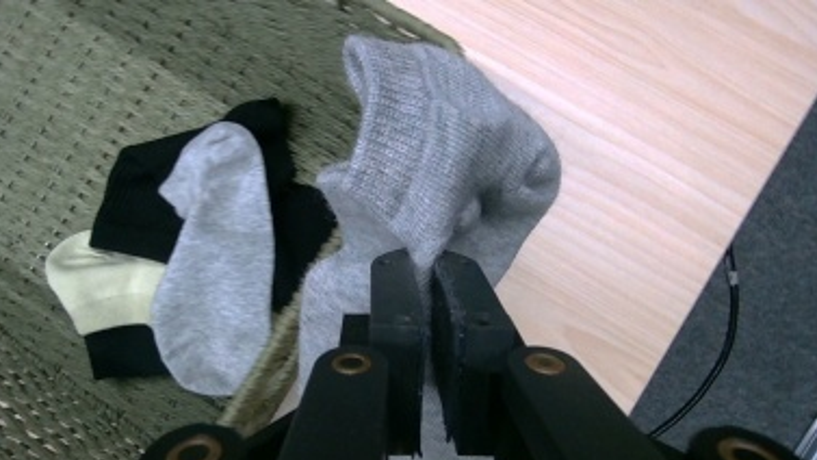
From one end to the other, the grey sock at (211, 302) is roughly 0.15 metres.
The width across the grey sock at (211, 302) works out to 0.05 metres.
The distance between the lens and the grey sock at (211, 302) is 0.26 metres.
